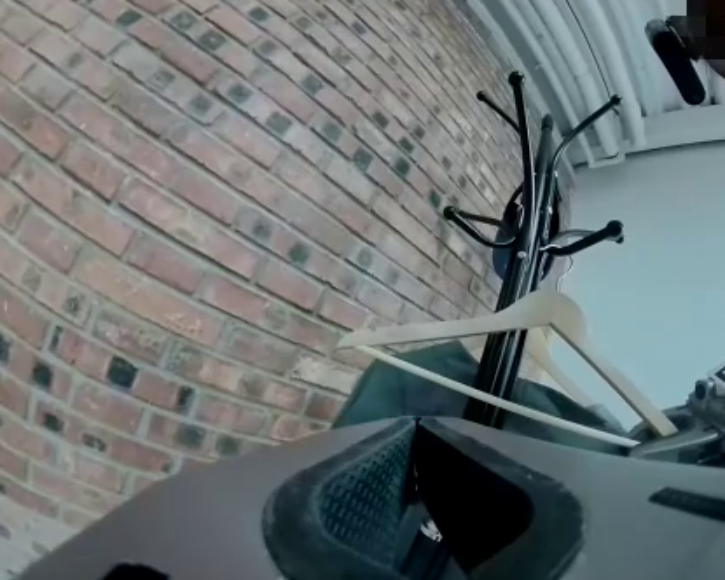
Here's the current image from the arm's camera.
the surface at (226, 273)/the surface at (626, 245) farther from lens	the surface at (626, 245)
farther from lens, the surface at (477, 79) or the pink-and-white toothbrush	not found
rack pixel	(526, 245)
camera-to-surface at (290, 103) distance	42.9 cm
